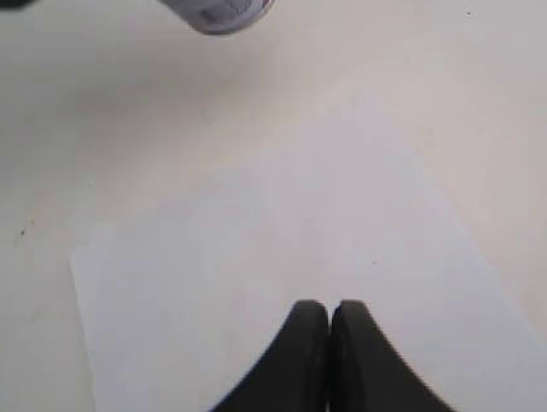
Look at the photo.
Question: Along the viewing direction, how far away is point [354, 336]? Answer in a sentence.
Answer: The distance from the camera to point [354, 336] comes out to 0.100 metres.

Question: In terms of distance from the camera, does point [21, 128] exceed point [242, 313]? (yes/no)
Answer: yes

Question: Under 0.22 metres from the camera, point [283, 64]? (yes/no)
Answer: no

Question: How far away from the viewer does point [41, 145] sit? Tell me briefly.
Answer: From the lens, point [41, 145] is about 0.486 metres away.

Question: Please give distance of point [242, 313] from point [21, 128]. Tell me briefly.
Answer: From point [242, 313] to point [21, 128] it is 0.265 metres.

Question: What's the depth to point [167, 203]? Tell me briefly.
Answer: The distance between the lens and point [167, 203] is 0.410 metres.

Question: Compute the norm of the vector from point [283, 64] to point [167, 203]. Tell me briefly.
Answer: The estimated distance from point [167, 203] to point [283, 64] is 0.127 metres.

Question: How far off is point [510, 5] from whoever took this picture? Answer in a sentence.
Answer: Relative to the camera, point [510, 5] sits at a depth of 0.398 metres.

